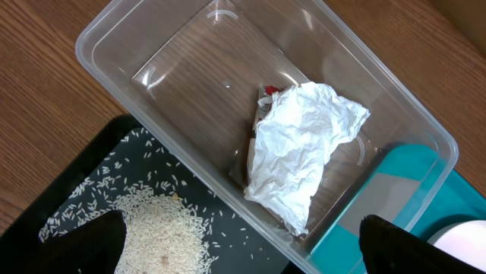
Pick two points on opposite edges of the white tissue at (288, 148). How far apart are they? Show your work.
Actual size ≈ 8.0 cm
Edge pixels: (255, 130), (323, 167)
Size in pixels = √((323 − 255)² + (167 − 130)²) = 77 px
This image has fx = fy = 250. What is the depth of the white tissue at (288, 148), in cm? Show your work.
Depth = focal length × actual size ÷ size in pixels = 250 × 8.0 ÷ 77 = 26.0 cm
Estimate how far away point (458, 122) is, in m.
0.35
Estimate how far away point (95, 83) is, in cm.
28.5
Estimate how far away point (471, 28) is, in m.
0.34
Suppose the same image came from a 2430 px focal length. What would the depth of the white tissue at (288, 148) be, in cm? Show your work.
Depth = focal length × actual size ÷ size in pixels = 2430 × 8.0 ÷ 77 = 252.5 cm
